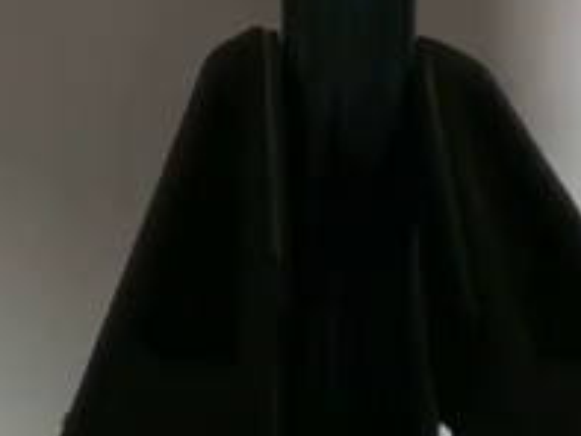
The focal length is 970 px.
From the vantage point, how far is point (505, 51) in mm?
160

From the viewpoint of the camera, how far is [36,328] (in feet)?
0.559

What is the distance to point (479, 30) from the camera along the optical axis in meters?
0.158

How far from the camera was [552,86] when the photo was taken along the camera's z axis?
16.3cm

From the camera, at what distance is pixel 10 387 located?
0.570 ft

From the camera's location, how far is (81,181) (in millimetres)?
163

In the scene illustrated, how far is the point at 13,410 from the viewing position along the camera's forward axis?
0.175m

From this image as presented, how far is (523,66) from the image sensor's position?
16.1 centimetres

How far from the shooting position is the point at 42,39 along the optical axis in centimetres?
15.5
